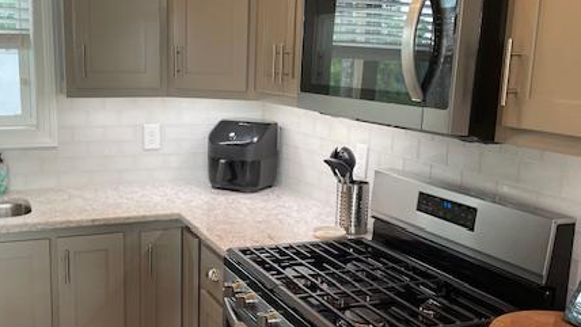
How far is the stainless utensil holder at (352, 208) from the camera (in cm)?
226.8
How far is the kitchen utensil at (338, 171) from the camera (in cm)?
224.2
